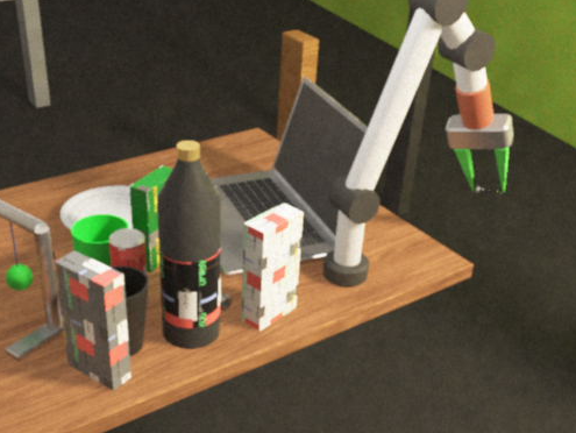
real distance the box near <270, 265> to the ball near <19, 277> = 37.5 centimetres.
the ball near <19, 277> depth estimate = 112.7 centimetres.
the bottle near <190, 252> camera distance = 104.7 centimetres.
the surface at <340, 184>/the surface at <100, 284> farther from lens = The surface at <340, 184>.
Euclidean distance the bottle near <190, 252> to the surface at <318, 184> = 47.3 centimetres.
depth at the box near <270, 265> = 113.4 centimetres.
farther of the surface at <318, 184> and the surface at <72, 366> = The surface at <318, 184>.
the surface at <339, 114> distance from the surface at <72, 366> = 66.7 centimetres.
